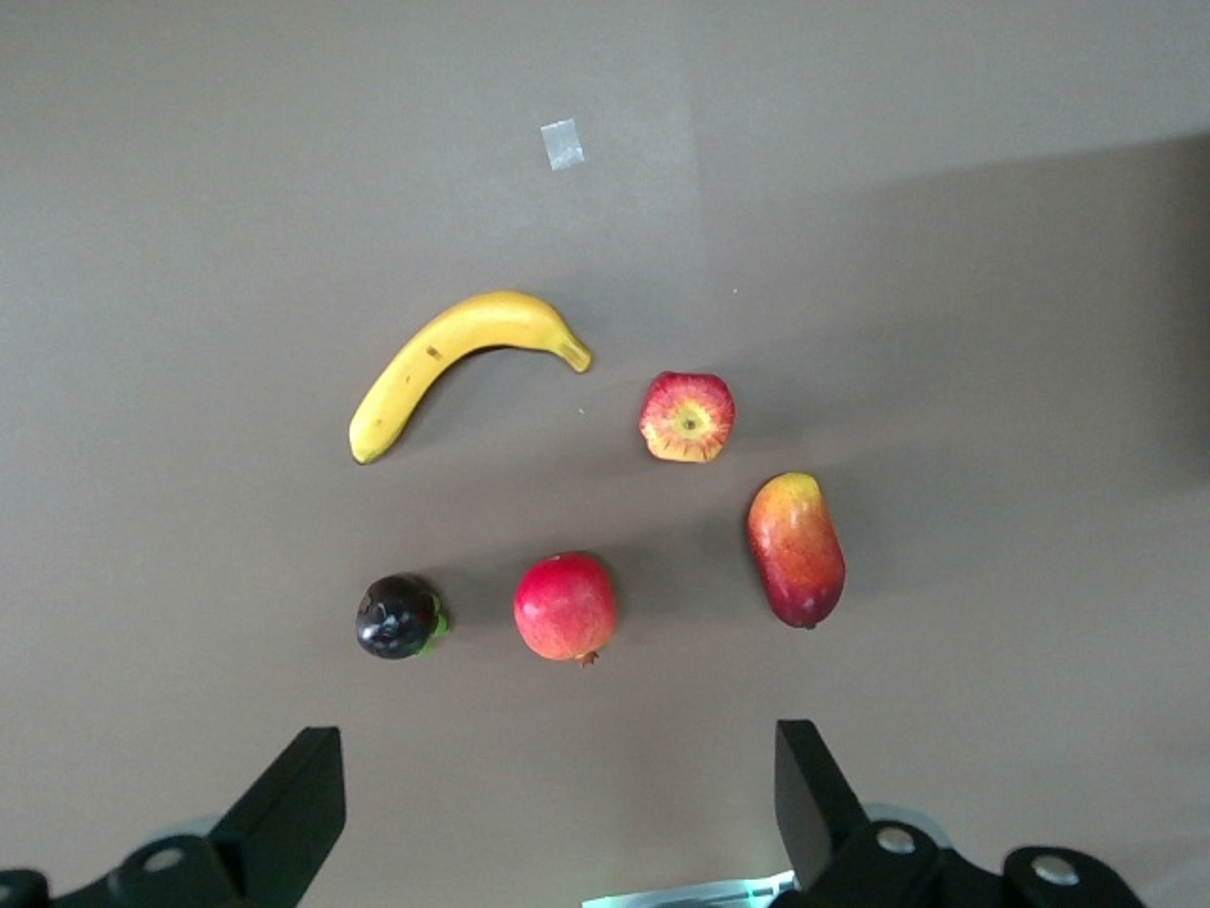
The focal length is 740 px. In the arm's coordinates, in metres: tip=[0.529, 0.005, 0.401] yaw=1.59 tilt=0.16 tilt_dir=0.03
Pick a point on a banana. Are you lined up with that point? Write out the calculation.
Banana: at (501, 316)
Going straight down, the gripper lands at: (595, 412)
Offset right in the picture: about -0.063 m
Offset up in the picture: about 0.074 m
Picture right, in the arm's axes = (cos(yaw), sin(yaw)) = (cos(1.59), sin(1.59)) = (-0.019, 1.000)
Picture up, in the arm's axes = (-sin(yaw), cos(yaw)) = (-1.000, -0.019)
Move = offset right * picture right + offset up * picture up = -0.063 * (-0.019, 1.000) + 0.074 * (-1.000, -0.019) = (-0.073, -0.064) m
New position = tip + move = (0.529, 0.005) + (-0.073, -0.064) = (0.456, -0.059) m
Length of the move = sqrt((-0.073)^2 + (-0.064)^2) = 0.097 m
Lined up (within 0.02 m)? 0.097 >= 0.02, so no
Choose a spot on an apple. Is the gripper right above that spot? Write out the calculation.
Apple: at (687, 417)
Going straight down, the gripper lands at: (595, 412)
Offset right in the picture: about 0.063 m
Offset up in the picture: about 0.006 m
Picture right, in the arm's axes = (cos(yaw), sin(yaw)) = (cos(1.59), sin(1.59)) = (-0.019, 1.000)
Picture up, in the arm's axes = (-sin(yaw), cos(yaw)) = (-1.000, -0.019)
Move = offset right * picture right + offset up * picture up = 0.063 * (-0.019, 1.000) + 0.006 * (-1.000, -0.019) = (-0.007, 0.063) m
New position = tip + move = (0.529, 0.005) + (-0.007, 0.063) = (0.522, 0.068) m
Length of the move = sqrt((-0.007)^2 + 0.063^2) = 0.063 m
Lined up (within 0.02 m)? 0.063 >= 0.02, so no
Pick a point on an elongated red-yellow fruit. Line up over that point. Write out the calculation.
Elongated red-yellow fruit: at (791, 534)
Going straight down, the gripper lands at: (595, 412)
Offset right in the picture: about 0.141 m
Offset up in the picture: about -0.086 m
Picture right, in the arm's axes = (cos(yaw), sin(yaw)) = (cos(1.59), sin(1.59)) = (-0.019, 1.000)
Picture up, in the arm's axes = (-sin(yaw), cos(yaw)) = (-1.000, -0.019)
Move = offset right * picture right + offset up * picture up = 0.141 * (-0.019, 1.000) + (-0.086) * (-1.000, -0.019) = (0.083, 0.143) m
New position = tip + move = (0.529, 0.005) + (0.083, 0.143) = (0.612, 0.148) m
Length of the move = sqrt(0.083^2 + 0.143^2) = 0.165 m
Lined up before moving (within 0.02 m)? 0.165 >= 0.02, so no
